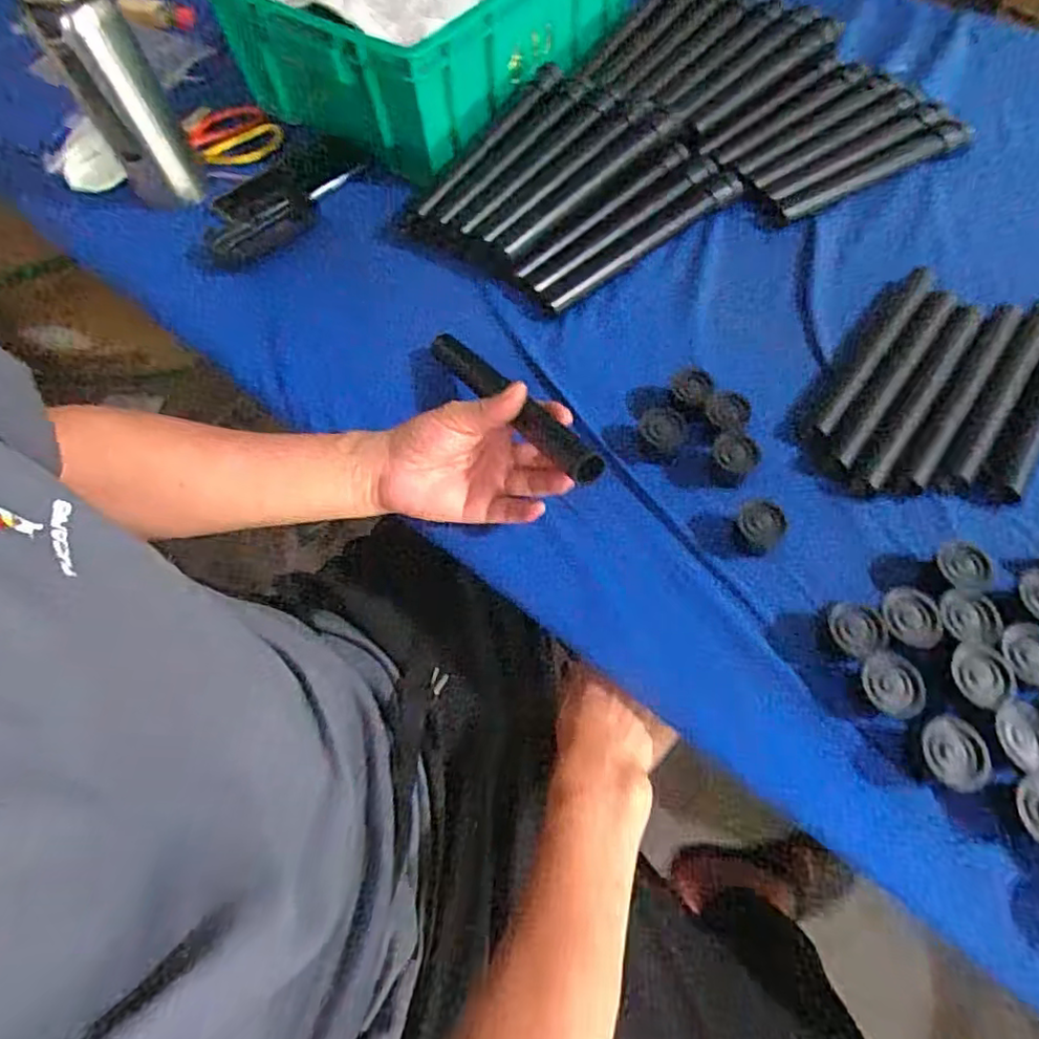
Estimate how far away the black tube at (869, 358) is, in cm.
55.2
